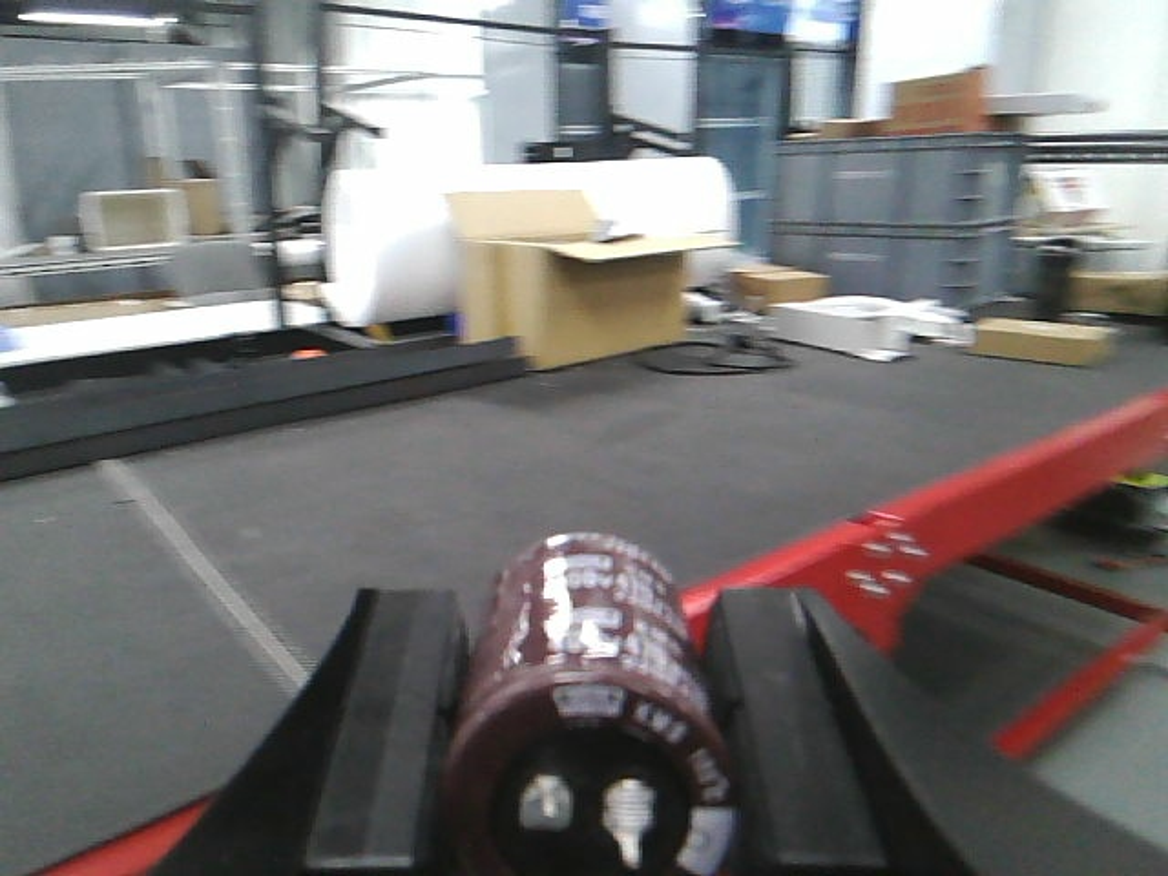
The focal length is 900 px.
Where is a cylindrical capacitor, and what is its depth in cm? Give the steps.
Pixel: (588, 657)
Edge pixels: (460, 703), (709, 703)
Size in the image = 709 - 460 = 249 px
Physical size: about 2.7 cm
Depth = focal length * physical size / size in the image = 900 * 2.7 / 249 = 9.8 cm
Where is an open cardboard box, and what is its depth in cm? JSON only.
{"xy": [566, 283], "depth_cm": 169.1}
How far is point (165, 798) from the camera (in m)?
0.59
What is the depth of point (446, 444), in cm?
131.9
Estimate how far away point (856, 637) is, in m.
0.11
